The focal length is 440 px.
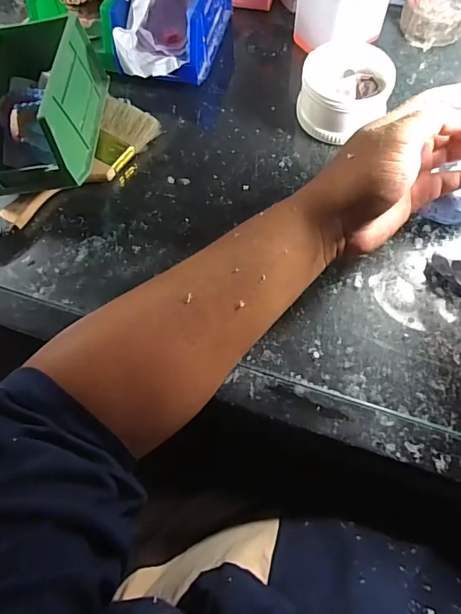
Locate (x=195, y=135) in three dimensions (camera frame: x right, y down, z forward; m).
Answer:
(-0.040, -0.195, 0.471)

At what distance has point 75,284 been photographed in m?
0.41

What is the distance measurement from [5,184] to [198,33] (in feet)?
0.85

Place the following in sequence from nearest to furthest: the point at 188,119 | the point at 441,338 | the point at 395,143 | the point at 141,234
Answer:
the point at 395,143 → the point at 441,338 → the point at 141,234 → the point at 188,119

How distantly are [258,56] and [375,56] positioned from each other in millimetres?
160

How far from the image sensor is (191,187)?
0.45 metres

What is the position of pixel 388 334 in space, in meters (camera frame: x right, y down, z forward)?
(0.135, 0.020, 0.387)

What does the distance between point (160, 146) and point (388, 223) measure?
0.26 m

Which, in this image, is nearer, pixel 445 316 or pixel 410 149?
pixel 410 149

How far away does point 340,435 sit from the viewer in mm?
363

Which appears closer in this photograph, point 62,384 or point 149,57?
point 62,384

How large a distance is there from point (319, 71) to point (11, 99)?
0.33 metres

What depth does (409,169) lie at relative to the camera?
30.6 centimetres

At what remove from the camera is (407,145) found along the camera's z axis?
29.6cm

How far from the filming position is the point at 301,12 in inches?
18.69

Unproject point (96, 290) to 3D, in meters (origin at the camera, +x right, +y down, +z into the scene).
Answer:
(-0.125, -0.018, 0.414)

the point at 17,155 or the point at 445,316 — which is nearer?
the point at 445,316

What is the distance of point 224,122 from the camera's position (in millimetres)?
474

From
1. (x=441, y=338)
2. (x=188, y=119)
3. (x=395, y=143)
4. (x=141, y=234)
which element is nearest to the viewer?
(x=395, y=143)

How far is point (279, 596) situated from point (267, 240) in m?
0.23

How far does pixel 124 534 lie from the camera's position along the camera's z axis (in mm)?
295

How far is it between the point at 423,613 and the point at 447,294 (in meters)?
0.23

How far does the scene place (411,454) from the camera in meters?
0.36
